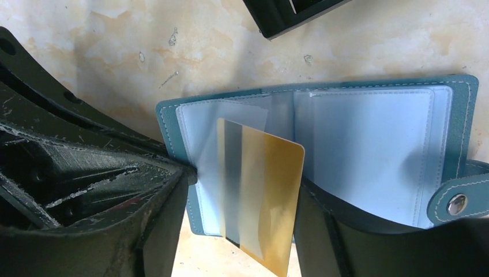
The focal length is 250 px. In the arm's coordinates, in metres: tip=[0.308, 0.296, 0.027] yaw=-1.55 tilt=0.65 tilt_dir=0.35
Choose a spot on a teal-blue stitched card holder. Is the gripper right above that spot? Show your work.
Teal-blue stitched card holder: at (369, 150)
Going straight down, the gripper lands at: (238, 174)
Error right in the image ~ 0.069 m
Error up in the image ~ 0.021 m
Image right, in the arm's axes = (cos(yaw), sin(yaw)) = (cos(-1.55), sin(-1.55)) = (0.021, -1.000)
Image up, in the arm's axes = (-sin(yaw), cos(yaw)) = (1.000, 0.021)
Move = error right * image right + error up * image up = 0.069 * (0.021, -1.000) + 0.021 * (1.000, 0.021) = (0.022, -0.069) m
New position = tip + move = (0.308, 0.296) + (0.022, -0.069) = (0.330, 0.227) m
Distance to move = sqrt(0.022**2 + (-0.069)**2) = 0.072 m
Lined up (within 0.02 m)? 0.072 >= 0.02, so no
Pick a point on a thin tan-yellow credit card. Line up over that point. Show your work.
Thin tan-yellow credit card: at (259, 202)
Going straight down, the gripper lands at: (238, 174)
Error right in the image ~ 0.016 m
Error up in the image ~ -0.008 m
Image right, in the arm's axes = (cos(yaw), sin(yaw)) = (cos(-1.55), sin(-1.55)) = (0.021, -1.000)
Image up, in the arm's axes = (-sin(yaw), cos(yaw)) = (1.000, 0.021)
Move = error right * image right + error up * image up = 0.016 * (0.021, -1.000) + (-0.008) * (1.000, 0.021) = (-0.008, -0.016) m
New position = tip + move = (0.308, 0.296) + (-0.008, -0.016) = (0.300, 0.280) m
Distance to move = sqrt((-0.008)**2 + (-0.016)**2) = 0.018 m
Lined up already (within 0.02 m)? 0.018 < 0.02, so yes
